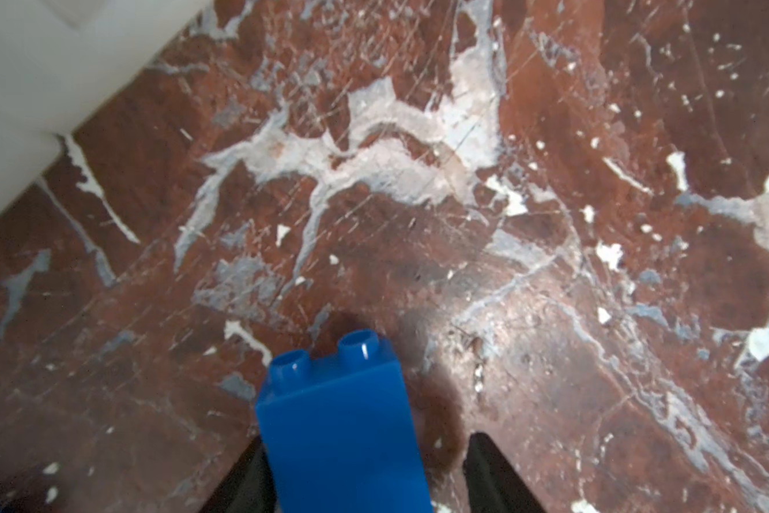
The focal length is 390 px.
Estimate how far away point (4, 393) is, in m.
0.090
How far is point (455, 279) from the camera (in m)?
0.099
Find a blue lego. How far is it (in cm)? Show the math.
Location: (334, 416)
Opposite edges: (271, 469), (414, 430)
Span in the image = sqrt((414 - 271)^2 + (469 - 430)^2) = 148 px
Physical span: about 3.1 cm
Distance = focal length * physical span / span in the image = 390 * 3.1 / 148 = 8.2 cm
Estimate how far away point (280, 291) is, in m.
0.095
